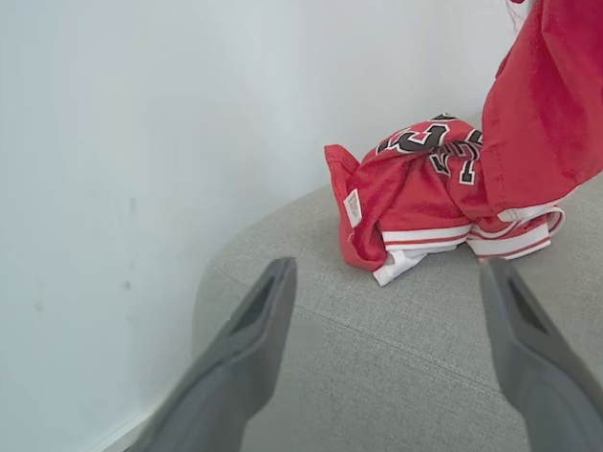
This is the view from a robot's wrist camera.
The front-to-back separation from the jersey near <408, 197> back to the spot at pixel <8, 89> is seven centimetres.
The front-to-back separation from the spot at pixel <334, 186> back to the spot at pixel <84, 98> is ten centimetres.
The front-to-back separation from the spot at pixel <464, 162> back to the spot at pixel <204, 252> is twenty-eight centimetres.
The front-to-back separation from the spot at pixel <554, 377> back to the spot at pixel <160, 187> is fifty-two centimetres.
